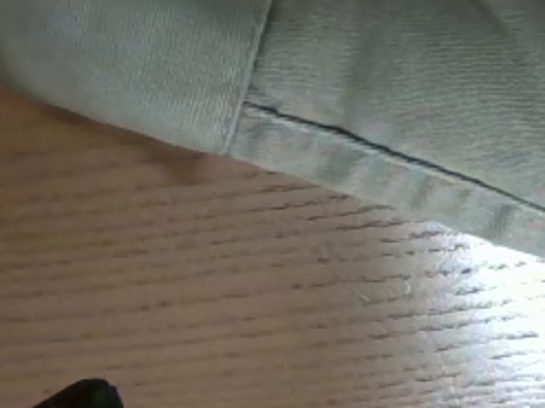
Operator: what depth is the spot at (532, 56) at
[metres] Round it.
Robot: approx. 0.10 metres
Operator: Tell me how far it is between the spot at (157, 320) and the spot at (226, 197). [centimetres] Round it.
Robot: approx. 3 centimetres
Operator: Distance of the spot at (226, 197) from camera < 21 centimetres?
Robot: yes
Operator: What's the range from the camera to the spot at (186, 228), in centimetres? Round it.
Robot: approx. 13 centimetres
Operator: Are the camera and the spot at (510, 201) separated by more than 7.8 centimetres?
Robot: yes
